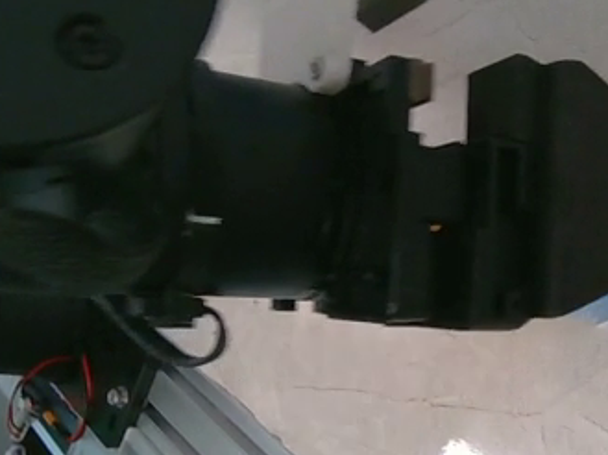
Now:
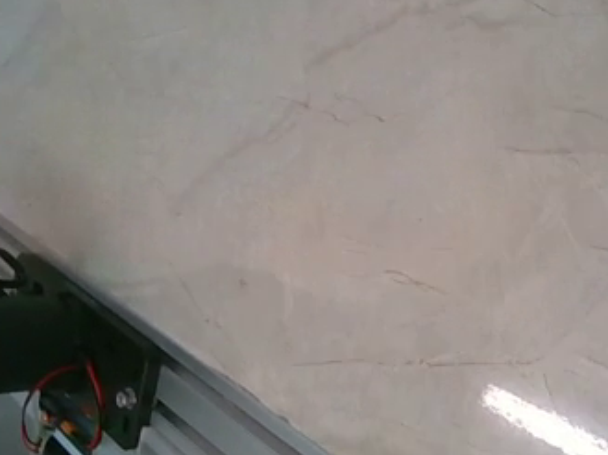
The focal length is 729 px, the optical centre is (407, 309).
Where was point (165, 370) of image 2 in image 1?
[161, 375]
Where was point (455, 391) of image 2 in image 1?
[453, 432]
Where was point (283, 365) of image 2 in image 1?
[285, 385]
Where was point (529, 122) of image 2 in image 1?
hidden
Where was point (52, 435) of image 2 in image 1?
[32, 424]
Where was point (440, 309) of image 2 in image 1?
[450, 353]
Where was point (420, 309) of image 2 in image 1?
[430, 351]
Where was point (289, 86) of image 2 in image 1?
hidden
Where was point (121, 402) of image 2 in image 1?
[112, 399]
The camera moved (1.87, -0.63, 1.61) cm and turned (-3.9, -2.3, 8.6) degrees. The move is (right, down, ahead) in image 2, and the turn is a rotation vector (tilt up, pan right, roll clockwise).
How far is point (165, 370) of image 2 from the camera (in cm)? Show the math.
Match in image 1: (161, 375)
Lens distortion: small
Without the rotation = (161, 375) rotated by (3.9, 2.3, -8.6) degrees = (203, 358)
Disparity in x = 203 - 165 = 38 px
Pixels from centre = 203 - 407 = -204 px
Depth = (focal length * move right - pixels from centre * move ahead) / disparity = (729 * 1.87 - (-204) * 1.61) / 38 = (1363.23 - (-328.44)) / 38 = 1691.67 / 38 = 44.5 cm
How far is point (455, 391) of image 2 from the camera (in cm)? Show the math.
Match in image 1: (453, 432)
Lens distortion: small
Without the rotation = (453, 432) rotated by (3.9, 2.3, -8.6) degrees = (496, 372)
Disparity in x = 496 - 455 = 41 px
Pixels from centre = 496 - 407 = 89 px
Depth = (focal length * move right - pixels from centre * move ahead) / disparity = (729 * 1.87 - 89 * 1.61) / 41 = (1363.23 - 143.29) / 41 = 1219.94 / 41 = 29.8 cm
